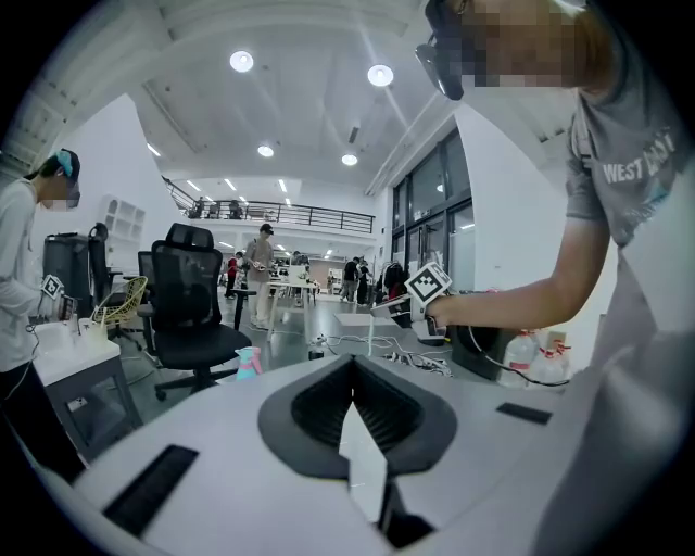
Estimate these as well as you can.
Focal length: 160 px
- depth from camera for the spot at pixel (218, 378)
Give it in cm. A rough figure will do. Reply in plain English.
- Looking through the camera, the spot at pixel (218, 378) is about 84 centimetres away.
- Less than 300 centimetres between the lens and the spot at pixel (260, 162)? Return a boolean.
- False
- What's the camera's distance to the spot at pixel (245, 161) (cm)? A rough figure will do. Reply in plain English.
- Relative to the camera, the spot at pixel (245, 161) sits at a depth of 512 centimetres.
- How far is the spot at pixel (408, 342) from where the picture was taken (cm)? A rough figure will do. Reply in plain English.
- The spot at pixel (408, 342) lies at roughly 230 centimetres from the camera.
- Determine whether the spot at pixel (210, 245) or the spot at pixel (471, 311) is closer to the camera. Reply in plain English.
- Out of the spot at pixel (210, 245) and the spot at pixel (471, 311), closest to the camera is the spot at pixel (471, 311).
- distance from camera to the spot at pixel (456, 287) (cm)? A rough figure will do. Reply in plain English.
- The camera sees the spot at pixel (456, 287) at a depth of 294 centimetres.
- Distance between the spot at pixel (218, 378) and the spot at pixel (456, 287) please
Give it in cm. A rough figure will do. Reply in plain English.
- From the spot at pixel (218, 378) to the spot at pixel (456, 287) it is 372 centimetres.
